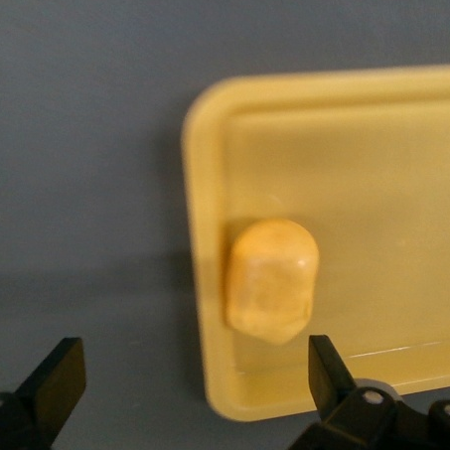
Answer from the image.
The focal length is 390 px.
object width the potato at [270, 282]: 61 mm.
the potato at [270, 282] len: 86 mm.
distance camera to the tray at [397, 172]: 280 mm.
